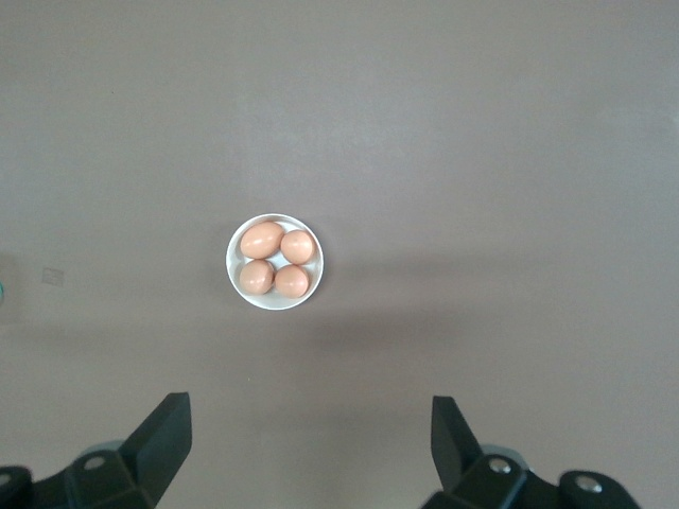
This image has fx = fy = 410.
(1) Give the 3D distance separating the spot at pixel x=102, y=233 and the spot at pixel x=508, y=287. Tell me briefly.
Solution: Straight line: 22 inches.
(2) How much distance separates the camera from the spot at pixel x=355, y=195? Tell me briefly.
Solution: It's 21 inches away.
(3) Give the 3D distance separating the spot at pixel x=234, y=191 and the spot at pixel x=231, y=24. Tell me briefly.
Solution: That's roughly 8 inches.
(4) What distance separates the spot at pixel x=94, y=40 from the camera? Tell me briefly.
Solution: It's roughly 20 inches from the lens.
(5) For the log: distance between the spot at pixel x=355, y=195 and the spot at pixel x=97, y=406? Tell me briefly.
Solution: My estimate is 19 inches.
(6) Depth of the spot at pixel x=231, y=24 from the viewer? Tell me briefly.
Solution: 20 inches, roughly.
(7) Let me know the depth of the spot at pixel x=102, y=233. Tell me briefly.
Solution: The depth is 22 inches.
